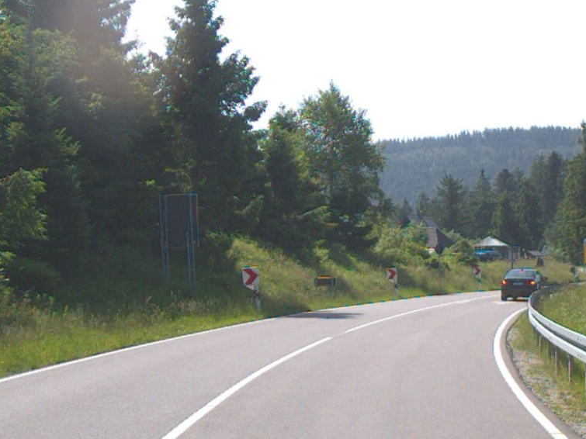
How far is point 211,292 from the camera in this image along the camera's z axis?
4170cm

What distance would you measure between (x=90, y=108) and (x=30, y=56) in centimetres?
368

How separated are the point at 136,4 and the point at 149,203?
757cm

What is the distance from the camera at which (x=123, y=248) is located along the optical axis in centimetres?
4099

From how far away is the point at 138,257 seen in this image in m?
42.4

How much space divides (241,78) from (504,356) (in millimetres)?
27553

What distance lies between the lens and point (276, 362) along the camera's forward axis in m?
20.0

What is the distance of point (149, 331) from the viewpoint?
2867 centimetres

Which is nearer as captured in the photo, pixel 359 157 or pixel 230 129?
pixel 230 129

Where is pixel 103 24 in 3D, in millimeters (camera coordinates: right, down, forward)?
(-7110, -6976, 47608)

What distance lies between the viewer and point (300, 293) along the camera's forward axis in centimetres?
4847

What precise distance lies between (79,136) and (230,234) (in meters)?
9.16

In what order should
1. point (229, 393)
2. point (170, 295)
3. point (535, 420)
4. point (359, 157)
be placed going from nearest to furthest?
point (535, 420) → point (229, 393) → point (170, 295) → point (359, 157)

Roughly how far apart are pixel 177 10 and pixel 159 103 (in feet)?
13.0

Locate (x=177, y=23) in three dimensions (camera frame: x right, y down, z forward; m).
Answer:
(-4.40, -7.11, 48.11)

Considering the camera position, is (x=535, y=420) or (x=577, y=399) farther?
(x=577, y=399)

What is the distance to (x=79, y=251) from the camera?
127ft

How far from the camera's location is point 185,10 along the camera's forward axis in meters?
48.4

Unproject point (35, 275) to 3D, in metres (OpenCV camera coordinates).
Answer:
(-7.09, 1.48, 34.64)

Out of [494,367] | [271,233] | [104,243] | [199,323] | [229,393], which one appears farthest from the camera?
[271,233]

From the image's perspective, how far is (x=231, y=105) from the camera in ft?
158

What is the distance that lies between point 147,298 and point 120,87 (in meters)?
8.27

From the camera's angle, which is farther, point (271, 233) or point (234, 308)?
point (271, 233)
